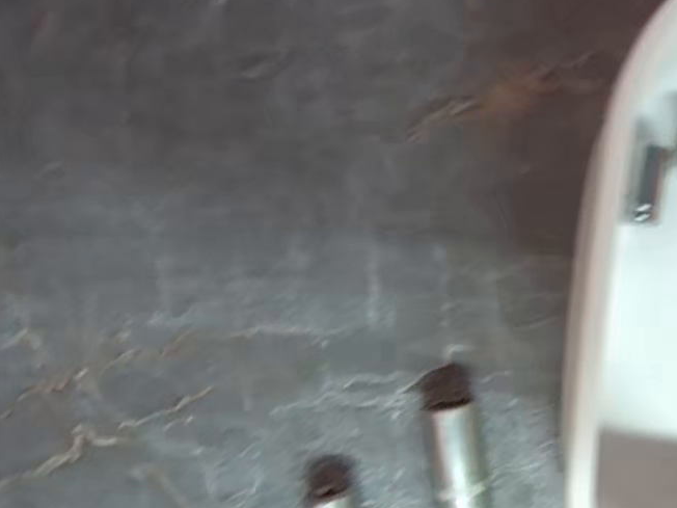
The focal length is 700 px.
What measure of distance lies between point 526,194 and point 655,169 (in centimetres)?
4.0

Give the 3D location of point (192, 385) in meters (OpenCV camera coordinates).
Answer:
(-0.039, 0.037, 0.216)

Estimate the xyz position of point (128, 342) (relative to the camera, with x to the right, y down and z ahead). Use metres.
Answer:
(-0.056, 0.025, 0.218)

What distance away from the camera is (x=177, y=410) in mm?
216

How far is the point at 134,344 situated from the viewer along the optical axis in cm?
21.7

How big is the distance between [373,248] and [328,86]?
44 mm

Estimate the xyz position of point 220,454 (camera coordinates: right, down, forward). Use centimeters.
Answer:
(-3.3, 5.6, 21.5)

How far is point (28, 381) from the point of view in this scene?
0.723 ft

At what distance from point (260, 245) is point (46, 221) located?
2.20 inches

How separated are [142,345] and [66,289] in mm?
24

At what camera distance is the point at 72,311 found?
0.719ft

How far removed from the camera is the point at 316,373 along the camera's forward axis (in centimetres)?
21.2

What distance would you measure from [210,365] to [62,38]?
89 mm

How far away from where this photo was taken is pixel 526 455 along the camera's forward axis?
205 millimetres

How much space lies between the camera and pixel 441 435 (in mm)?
194

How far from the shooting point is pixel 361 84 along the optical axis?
21.1cm

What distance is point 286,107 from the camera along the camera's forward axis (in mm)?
213

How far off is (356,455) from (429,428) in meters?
0.027
